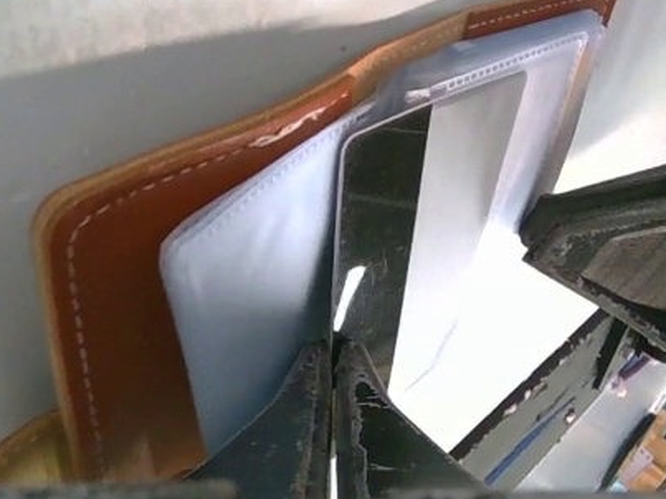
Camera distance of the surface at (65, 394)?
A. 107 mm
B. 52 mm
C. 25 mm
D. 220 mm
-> A
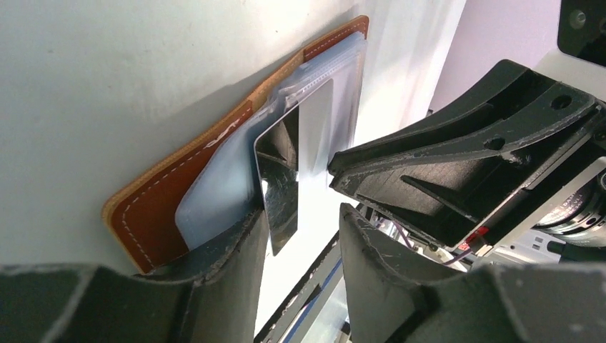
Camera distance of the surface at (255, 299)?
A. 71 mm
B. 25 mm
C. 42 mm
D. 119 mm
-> D
